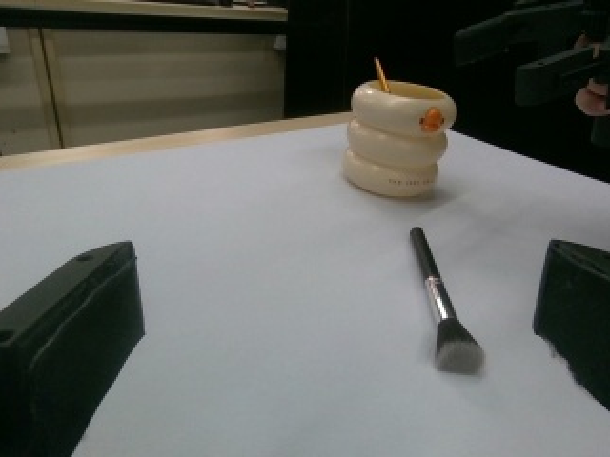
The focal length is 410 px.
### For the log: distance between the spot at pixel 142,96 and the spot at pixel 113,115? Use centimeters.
roughly 13 centimetres

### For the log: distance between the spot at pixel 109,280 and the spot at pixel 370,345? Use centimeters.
roughly 18 centimetres

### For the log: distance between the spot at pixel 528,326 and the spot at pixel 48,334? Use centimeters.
roughly 28 centimetres

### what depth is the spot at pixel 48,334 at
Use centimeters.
roughly 6 centimetres

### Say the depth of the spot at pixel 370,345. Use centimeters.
roughly 24 centimetres

